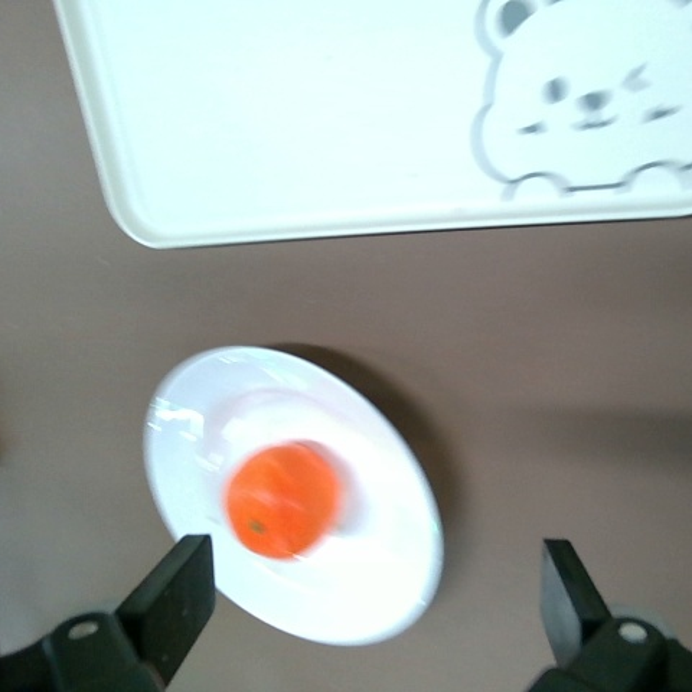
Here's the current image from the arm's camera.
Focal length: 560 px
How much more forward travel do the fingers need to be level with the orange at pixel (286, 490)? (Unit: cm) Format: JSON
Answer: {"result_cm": 17}
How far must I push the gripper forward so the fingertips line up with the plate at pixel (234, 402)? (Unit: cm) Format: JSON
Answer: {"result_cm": 22}
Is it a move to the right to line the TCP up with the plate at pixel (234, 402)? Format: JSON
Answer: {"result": false}
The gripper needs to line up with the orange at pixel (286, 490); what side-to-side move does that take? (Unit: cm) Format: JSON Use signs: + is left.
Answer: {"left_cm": 7}
